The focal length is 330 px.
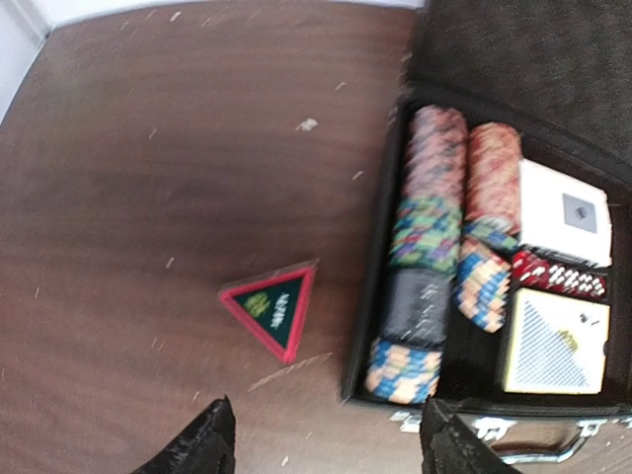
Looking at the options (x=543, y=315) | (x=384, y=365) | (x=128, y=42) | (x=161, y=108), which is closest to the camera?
(x=384, y=365)

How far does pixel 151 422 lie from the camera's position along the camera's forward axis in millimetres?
185

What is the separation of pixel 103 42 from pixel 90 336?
0.310 meters

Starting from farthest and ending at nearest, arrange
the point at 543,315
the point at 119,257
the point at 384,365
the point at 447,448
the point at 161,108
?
the point at 161,108 → the point at 119,257 → the point at 543,315 → the point at 384,365 → the point at 447,448

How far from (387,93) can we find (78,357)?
322 mm

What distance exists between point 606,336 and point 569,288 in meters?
0.052

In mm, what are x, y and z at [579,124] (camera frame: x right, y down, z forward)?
(207, -99, 203)

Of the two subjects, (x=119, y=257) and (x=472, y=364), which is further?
(x=119, y=257)

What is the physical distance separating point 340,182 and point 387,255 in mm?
69

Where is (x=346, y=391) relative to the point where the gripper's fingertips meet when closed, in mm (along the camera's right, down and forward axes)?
(11, 25, 75)

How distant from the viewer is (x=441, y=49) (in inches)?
7.42

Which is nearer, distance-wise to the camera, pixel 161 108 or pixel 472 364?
pixel 472 364

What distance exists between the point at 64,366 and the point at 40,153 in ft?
0.655

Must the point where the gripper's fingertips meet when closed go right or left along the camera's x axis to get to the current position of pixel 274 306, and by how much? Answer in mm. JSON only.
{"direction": "left", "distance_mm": 33}

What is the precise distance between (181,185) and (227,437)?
0.189 metres

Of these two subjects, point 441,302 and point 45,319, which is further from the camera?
point 45,319

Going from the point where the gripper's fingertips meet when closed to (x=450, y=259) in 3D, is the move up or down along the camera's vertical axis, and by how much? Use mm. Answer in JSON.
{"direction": "up", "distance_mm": 46}

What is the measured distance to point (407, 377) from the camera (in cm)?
16.0

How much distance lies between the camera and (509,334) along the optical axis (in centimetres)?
18.6

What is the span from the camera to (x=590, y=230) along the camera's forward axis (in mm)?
201

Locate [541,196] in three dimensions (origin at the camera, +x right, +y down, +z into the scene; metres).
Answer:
(0.161, -0.037, 0.208)

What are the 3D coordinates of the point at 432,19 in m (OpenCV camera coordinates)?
(0.069, -0.145, 0.171)

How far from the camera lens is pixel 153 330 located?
200 mm

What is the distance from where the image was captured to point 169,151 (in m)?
0.233

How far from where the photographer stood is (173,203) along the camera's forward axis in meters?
0.222

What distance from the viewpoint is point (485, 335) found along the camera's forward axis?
189mm

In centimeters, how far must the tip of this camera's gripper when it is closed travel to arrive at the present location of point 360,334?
8.9
